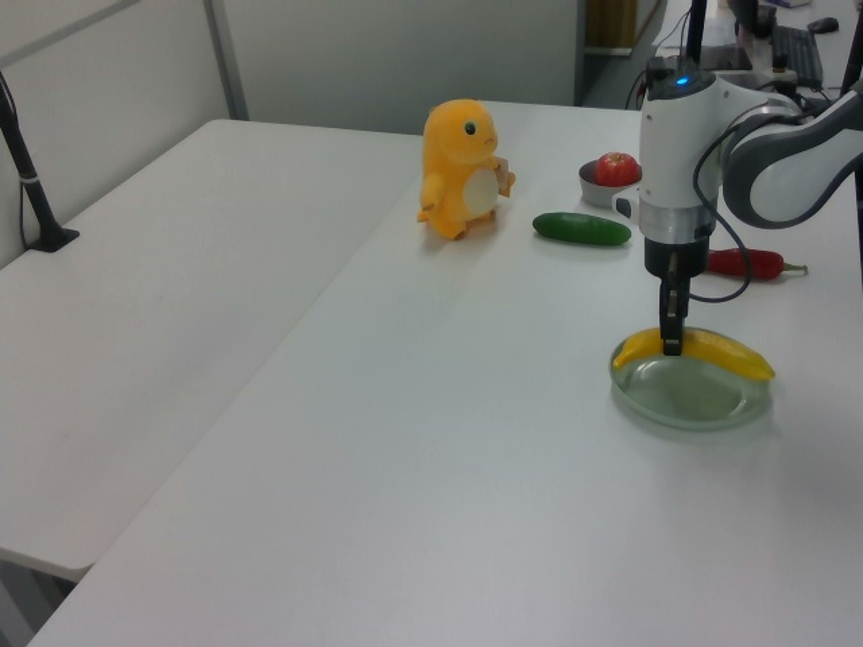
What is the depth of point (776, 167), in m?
0.79
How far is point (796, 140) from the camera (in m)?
0.79
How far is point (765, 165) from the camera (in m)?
0.80
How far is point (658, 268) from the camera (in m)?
0.98
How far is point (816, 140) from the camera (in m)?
0.78
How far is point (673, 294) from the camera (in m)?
0.99
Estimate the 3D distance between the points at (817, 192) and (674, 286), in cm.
22.2
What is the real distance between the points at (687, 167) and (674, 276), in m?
0.15
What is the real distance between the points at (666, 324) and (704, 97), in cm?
27.5
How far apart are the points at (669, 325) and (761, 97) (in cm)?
28.1
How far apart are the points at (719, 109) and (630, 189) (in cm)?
16.3
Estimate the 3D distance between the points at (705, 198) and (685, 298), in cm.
14.5
